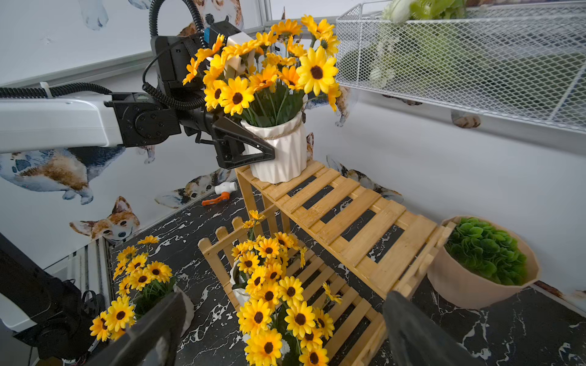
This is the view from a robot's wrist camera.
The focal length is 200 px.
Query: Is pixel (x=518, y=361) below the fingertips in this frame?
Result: yes
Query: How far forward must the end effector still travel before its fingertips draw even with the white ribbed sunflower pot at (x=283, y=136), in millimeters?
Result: 194 millimeters
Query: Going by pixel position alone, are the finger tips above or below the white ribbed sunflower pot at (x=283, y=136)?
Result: below
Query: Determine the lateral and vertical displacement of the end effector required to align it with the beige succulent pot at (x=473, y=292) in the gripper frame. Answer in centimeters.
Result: right: 32.2 centimeters, down: 22.3 centimeters
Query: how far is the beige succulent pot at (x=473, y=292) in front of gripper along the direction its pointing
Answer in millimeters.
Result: 177 millimeters
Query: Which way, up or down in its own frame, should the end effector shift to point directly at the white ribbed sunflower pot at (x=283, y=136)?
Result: up
